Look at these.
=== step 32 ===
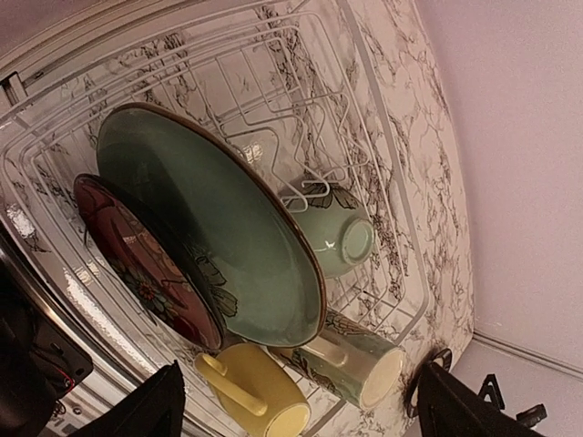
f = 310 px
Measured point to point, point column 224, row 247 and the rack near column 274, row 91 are 8.6 inches apart.
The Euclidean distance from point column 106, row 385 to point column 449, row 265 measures 28.1 inches.
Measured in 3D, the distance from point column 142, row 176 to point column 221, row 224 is 2.5 inches.
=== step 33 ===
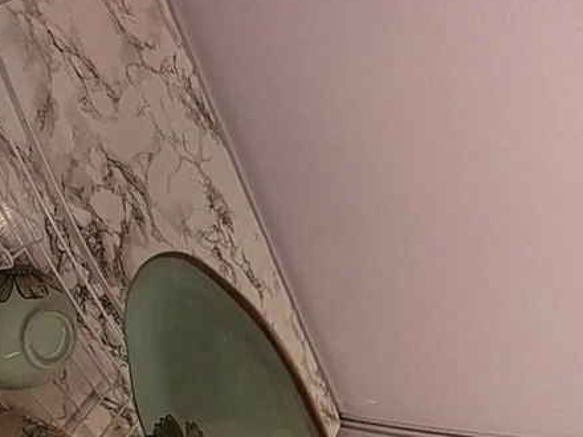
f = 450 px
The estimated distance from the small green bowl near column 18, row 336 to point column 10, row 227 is 5.0 inches.
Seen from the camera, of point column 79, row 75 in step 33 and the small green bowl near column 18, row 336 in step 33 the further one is point column 79, row 75 in step 33.
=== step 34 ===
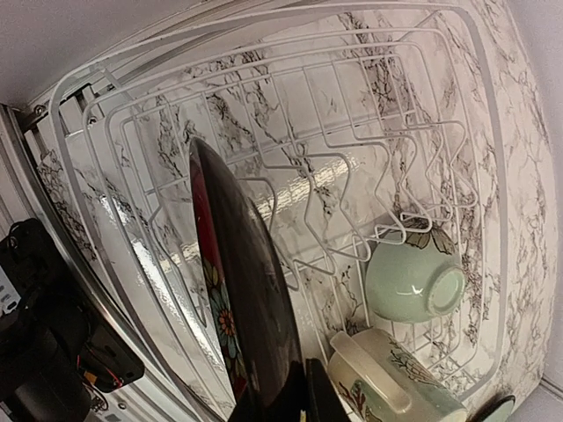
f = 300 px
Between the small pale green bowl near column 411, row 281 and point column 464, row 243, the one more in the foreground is the small pale green bowl near column 411, row 281.
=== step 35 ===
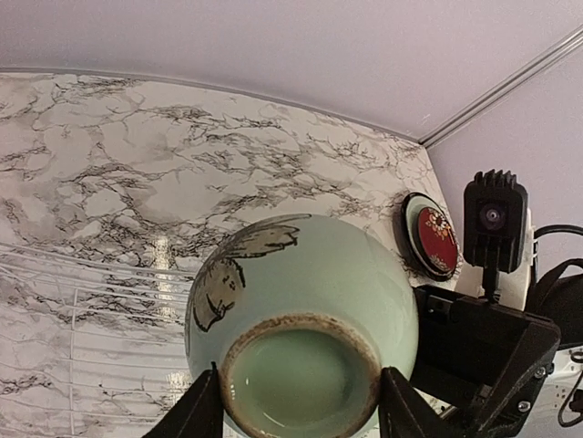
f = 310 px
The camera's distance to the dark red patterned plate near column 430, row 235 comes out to 26.0 inches.
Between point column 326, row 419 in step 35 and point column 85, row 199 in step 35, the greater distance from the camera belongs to point column 85, row 199 in step 35.
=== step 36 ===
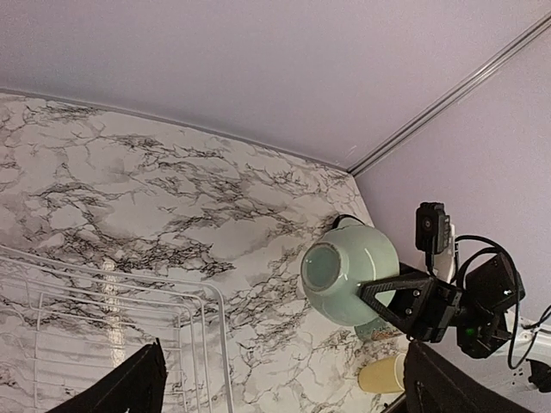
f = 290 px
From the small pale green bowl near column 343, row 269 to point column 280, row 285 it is 11.7 inches.
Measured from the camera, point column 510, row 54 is 23.5 inches away.
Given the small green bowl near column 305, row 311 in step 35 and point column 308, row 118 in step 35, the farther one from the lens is point column 308, row 118 in step 35.
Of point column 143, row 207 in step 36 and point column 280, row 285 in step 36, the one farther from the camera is point column 280, row 285 in step 36.
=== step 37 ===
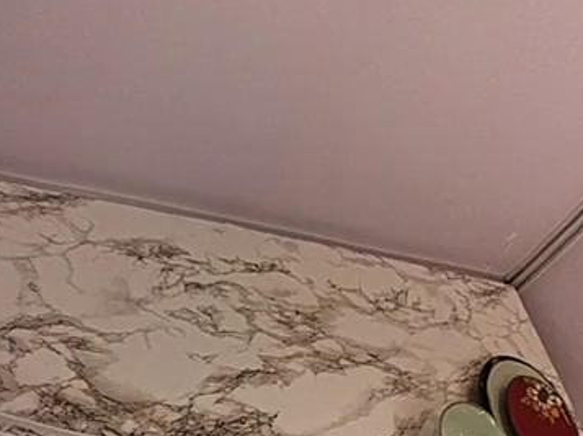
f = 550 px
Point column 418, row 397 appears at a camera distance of 26.6 inches.
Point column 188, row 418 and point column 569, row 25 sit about 26.3 inches from each other.
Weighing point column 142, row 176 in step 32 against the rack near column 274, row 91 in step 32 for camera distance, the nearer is point column 142, row 176 in step 32.
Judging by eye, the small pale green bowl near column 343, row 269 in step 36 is 10.5 inches from the camera.
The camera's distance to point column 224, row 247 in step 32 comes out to 7.3 inches.
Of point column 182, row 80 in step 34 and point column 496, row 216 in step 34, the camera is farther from point column 496, row 216 in step 34.
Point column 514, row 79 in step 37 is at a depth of 27.4 inches.
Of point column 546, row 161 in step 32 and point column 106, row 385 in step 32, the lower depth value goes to point column 106, row 385 in step 32.
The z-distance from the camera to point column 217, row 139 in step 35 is 19.4 inches.
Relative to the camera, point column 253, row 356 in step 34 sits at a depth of 2.7 inches.
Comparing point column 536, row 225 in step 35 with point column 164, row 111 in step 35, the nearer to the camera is point column 164, row 111 in step 35.
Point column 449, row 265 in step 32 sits 26.6 inches from the camera.
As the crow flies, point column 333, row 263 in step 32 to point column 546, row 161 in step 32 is 20.4 inches.
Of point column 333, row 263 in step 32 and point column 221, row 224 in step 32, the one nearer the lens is point column 221, row 224 in step 32.
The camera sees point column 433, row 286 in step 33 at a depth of 28.8 inches.
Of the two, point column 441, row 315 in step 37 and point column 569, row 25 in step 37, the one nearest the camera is point column 569, row 25 in step 37.
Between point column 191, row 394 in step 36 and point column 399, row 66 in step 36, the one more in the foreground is point column 191, row 394 in step 36.
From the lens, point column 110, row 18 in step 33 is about 19.3 inches away.
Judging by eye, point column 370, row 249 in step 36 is 11.0 inches from the camera.
